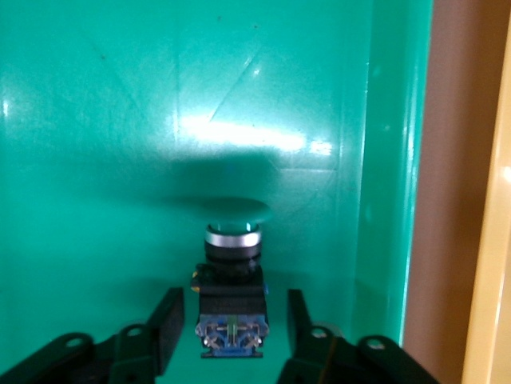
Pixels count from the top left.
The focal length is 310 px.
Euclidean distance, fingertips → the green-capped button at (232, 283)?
1.6 cm
